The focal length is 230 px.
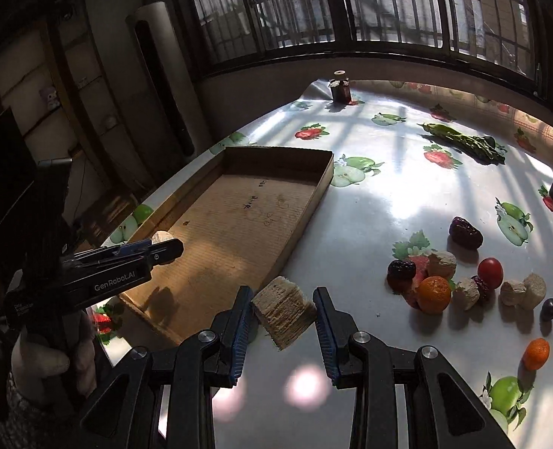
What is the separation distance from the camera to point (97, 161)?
1.437m

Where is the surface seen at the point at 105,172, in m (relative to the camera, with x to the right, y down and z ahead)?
(-1.449, -0.456, 1.529)

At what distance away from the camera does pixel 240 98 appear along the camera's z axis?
162.2cm

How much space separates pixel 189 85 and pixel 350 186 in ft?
6.211

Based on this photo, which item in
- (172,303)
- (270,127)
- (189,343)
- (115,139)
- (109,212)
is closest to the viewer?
(189,343)

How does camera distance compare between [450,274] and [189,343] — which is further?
[450,274]

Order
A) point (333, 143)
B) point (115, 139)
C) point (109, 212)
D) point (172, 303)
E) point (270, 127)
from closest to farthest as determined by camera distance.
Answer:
point (172, 303)
point (333, 143)
point (270, 127)
point (109, 212)
point (115, 139)

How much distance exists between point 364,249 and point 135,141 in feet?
6.693

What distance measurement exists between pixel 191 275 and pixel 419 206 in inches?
11.31

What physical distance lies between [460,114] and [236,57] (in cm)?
174.1

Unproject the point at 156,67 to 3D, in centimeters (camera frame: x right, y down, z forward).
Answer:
(-93.6, -123.2, 130.4)

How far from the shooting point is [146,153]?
68.70 inches

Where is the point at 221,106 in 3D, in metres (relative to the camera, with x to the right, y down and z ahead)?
(-0.471, -1.023, 1.769)

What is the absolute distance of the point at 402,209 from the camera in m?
0.253

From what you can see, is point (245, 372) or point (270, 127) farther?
point (270, 127)

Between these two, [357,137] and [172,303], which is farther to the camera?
[357,137]

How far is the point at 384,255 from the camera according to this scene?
0.705 ft

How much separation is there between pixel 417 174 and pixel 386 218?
11.3 centimetres

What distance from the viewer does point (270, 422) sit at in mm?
128

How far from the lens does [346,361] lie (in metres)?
0.068

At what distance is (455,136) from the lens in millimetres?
324

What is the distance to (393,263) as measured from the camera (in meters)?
0.192

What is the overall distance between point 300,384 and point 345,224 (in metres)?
0.177
